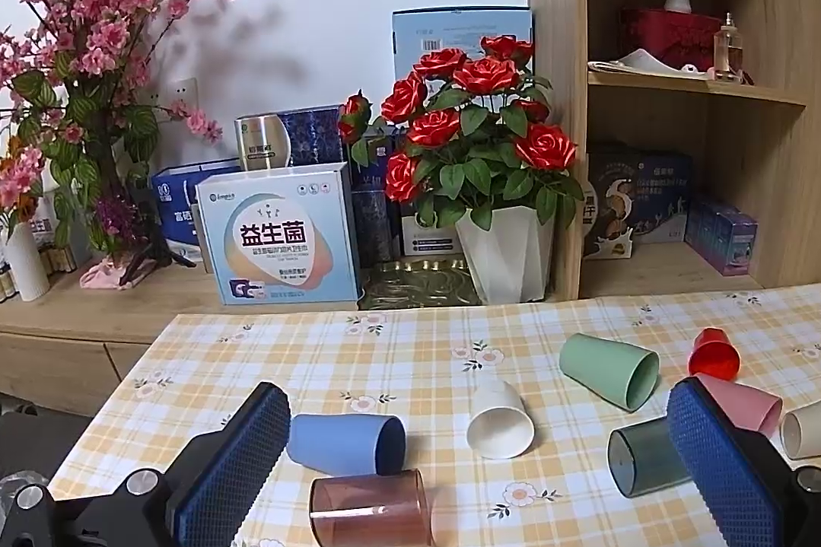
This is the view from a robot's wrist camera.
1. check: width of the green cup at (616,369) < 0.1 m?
yes
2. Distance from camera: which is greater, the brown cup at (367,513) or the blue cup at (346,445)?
the blue cup
